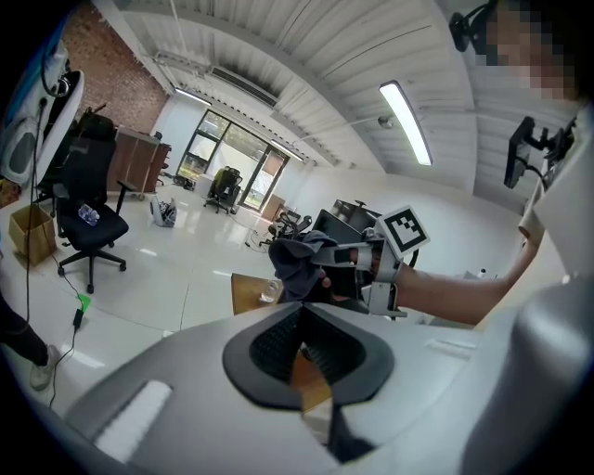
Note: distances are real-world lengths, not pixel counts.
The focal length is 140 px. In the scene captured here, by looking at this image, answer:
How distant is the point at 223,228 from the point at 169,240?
122.1 cm

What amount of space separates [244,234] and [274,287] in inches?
101.32

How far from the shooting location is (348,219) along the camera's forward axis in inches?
100.87

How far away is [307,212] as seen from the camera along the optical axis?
14.124ft

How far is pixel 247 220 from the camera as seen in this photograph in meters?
3.900

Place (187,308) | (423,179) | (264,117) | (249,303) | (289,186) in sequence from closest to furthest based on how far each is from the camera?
(249,303) → (187,308) → (423,179) → (264,117) → (289,186)

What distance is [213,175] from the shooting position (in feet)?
13.757

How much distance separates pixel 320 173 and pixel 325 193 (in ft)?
3.150

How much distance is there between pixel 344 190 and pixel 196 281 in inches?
138.80

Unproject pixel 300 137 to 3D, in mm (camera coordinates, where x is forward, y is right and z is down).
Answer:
(3227, 22, -2536)

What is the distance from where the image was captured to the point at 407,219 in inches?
6.95

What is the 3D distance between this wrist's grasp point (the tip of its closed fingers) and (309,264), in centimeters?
9.5

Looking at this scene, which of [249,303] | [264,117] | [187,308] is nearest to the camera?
[249,303]

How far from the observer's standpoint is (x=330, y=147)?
3338mm

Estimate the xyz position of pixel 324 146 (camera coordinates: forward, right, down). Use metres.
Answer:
(3.428, 0.682, -2.430)

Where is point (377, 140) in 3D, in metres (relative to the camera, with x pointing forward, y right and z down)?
(2.075, 1.417, -1.721)

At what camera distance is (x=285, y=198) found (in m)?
5.307

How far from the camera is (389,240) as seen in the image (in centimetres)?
17.4

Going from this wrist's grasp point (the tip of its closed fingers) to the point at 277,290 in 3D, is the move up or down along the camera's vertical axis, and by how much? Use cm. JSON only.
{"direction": "down", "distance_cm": 21.2}

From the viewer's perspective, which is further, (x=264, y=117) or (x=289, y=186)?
(x=289, y=186)

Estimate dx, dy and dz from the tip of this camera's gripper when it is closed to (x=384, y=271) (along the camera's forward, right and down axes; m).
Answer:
(0.060, 0.107, -0.004)

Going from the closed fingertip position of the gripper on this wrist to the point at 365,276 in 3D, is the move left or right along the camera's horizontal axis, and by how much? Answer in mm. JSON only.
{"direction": "right", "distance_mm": 100}

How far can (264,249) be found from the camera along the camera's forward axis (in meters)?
2.831

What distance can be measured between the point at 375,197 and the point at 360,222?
0.860 metres

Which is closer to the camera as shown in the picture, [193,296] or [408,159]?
[193,296]

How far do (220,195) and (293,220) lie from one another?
2.270m
